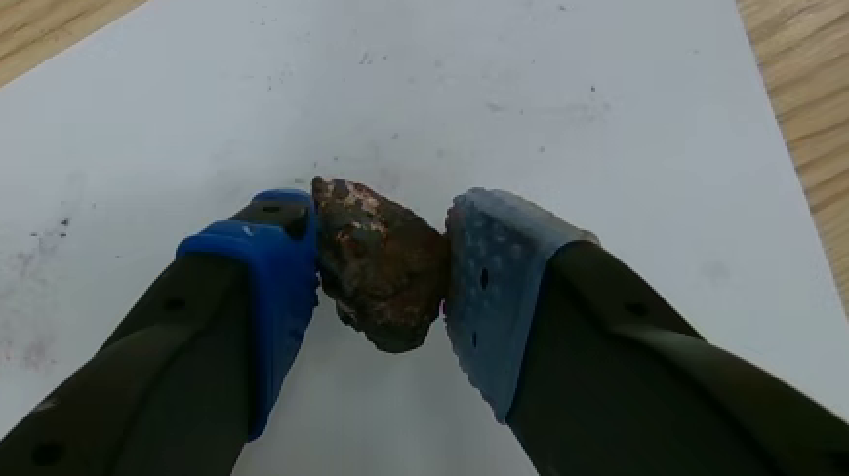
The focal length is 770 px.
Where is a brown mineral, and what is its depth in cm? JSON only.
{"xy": [381, 256], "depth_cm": 13.1}
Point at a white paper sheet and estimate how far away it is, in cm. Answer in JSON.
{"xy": [502, 12], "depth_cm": 12.4}
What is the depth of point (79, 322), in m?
0.132
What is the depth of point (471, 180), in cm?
13.2
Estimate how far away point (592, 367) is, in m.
0.097
